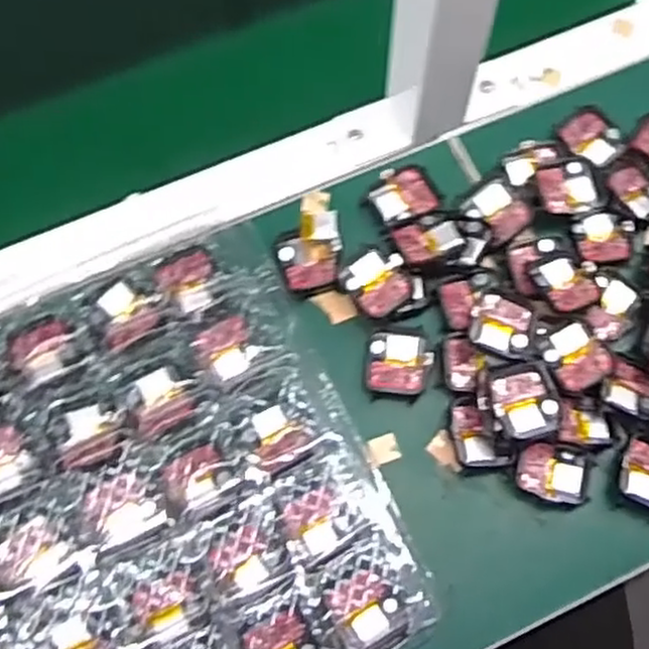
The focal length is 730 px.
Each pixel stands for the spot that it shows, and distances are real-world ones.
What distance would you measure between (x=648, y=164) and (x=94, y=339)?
1.206 ft

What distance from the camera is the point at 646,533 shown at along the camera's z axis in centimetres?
40.9

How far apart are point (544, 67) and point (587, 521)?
1.013 ft

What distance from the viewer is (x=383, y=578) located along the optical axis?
0.39 metres

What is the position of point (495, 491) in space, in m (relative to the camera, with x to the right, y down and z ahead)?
(0.101, 0.099, 0.421)

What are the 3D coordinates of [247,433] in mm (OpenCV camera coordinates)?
(-44, 63, 417)

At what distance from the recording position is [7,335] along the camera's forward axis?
1.431 feet

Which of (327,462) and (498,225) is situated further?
(498,225)

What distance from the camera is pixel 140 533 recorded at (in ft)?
1.30

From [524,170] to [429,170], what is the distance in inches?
2.40

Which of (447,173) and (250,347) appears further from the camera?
(447,173)

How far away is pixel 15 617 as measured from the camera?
1.241ft

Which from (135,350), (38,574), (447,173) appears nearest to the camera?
(38,574)

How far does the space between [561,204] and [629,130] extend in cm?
8.4

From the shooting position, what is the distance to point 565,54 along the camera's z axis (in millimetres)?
520

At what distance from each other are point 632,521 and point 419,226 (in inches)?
8.62

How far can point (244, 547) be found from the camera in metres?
0.39

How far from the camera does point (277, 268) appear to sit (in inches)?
17.73

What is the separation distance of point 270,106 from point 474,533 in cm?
38.8

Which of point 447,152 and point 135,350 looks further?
point 447,152

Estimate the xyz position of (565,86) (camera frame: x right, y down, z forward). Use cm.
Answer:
(16.5, -16.1, 50.8)

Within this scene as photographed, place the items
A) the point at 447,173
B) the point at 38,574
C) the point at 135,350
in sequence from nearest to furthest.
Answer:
1. the point at 38,574
2. the point at 135,350
3. the point at 447,173

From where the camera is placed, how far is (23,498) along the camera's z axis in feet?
1.32
